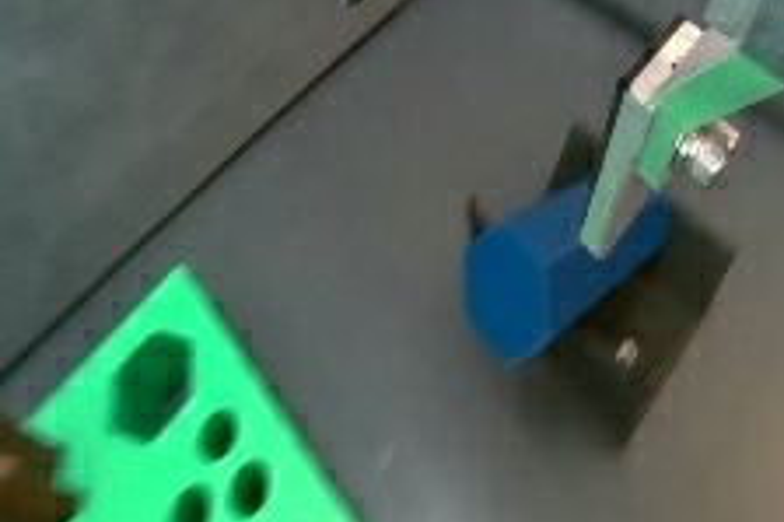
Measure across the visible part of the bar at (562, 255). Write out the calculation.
Real span ≈ 5.1 cm
Opposite edges: (526, 210), (598, 300)
Span in pixels = √((598 − 526)² + (300 − 210)²) = 115 px
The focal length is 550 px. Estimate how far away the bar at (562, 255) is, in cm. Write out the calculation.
Distance = focal length × real span ÷ span in pixels = 550 × 5.1 ÷ 115 = 24.4 cm
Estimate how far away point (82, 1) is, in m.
0.403
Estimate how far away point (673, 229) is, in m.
0.344
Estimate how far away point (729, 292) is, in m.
0.352
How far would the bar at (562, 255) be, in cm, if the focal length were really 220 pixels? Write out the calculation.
Distance = focal length × real span ÷ span in pixels = 220 × 5.1 ÷ 115 = 9.8 cm
